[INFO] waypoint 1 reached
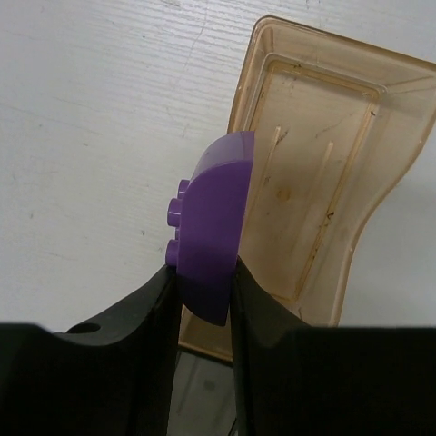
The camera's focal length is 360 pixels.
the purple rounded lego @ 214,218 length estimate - 6 cm
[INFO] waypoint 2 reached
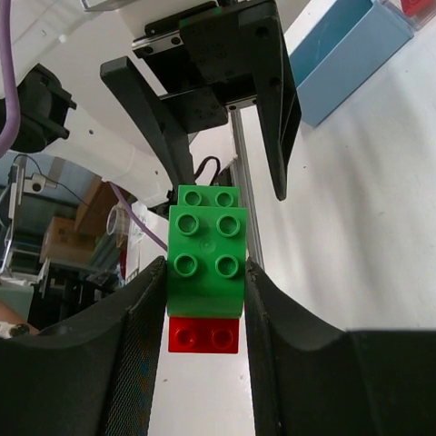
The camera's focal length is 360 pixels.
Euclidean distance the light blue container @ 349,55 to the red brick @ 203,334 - 41 cm
